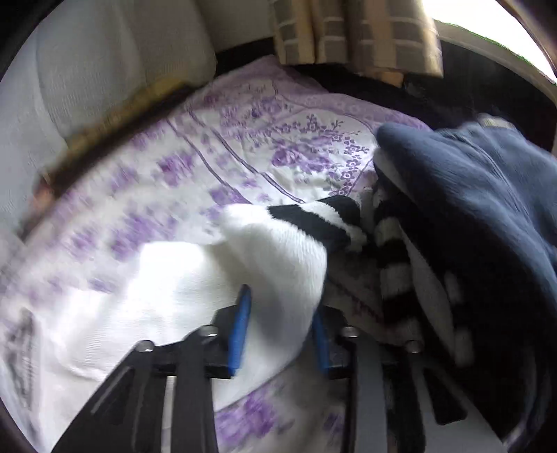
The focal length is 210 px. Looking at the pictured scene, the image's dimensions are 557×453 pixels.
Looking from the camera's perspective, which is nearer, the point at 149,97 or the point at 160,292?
the point at 160,292

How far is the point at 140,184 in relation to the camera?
20.8 centimetres

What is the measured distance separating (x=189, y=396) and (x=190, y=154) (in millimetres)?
236

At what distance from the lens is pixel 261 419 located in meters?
0.075

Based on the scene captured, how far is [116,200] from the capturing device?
7.97 inches

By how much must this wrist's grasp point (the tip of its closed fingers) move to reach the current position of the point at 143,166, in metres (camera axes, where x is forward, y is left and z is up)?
(0.080, 0.165, 0.121)

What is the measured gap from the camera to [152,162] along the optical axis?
0.211 meters

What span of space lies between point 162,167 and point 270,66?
27.2 centimetres

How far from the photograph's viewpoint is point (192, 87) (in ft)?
1.376

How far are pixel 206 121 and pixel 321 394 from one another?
0.969 feet

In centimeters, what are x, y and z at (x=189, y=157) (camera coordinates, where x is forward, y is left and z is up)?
(21.5, 10.2, 8.9)

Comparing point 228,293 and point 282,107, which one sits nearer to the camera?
point 228,293

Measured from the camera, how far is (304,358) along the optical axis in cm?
9.0

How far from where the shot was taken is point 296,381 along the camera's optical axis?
8.6cm

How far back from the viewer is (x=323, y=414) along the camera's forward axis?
7.2 centimetres

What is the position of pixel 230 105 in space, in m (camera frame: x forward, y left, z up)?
(0.252, 0.070, 0.182)

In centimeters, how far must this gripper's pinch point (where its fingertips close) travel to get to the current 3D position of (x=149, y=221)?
15.9

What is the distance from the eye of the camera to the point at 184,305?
108mm

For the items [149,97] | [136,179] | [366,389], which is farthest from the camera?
[149,97]

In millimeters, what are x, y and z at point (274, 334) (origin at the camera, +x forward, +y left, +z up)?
(87, 3, -42)

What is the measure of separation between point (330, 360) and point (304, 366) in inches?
1.66

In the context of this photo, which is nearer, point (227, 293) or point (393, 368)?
point (393, 368)

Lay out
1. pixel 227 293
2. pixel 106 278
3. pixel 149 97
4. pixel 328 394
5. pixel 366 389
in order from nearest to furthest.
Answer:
pixel 366 389 < pixel 328 394 < pixel 227 293 < pixel 106 278 < pixel 149 97

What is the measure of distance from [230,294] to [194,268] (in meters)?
0.028

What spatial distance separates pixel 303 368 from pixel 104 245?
0.237 meters

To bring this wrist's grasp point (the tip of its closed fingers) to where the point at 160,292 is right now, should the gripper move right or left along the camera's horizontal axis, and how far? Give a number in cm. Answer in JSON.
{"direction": "left", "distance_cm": 7.2}

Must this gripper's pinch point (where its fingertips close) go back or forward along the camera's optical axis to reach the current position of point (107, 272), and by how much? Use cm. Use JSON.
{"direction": "forward", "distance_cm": 3.2}
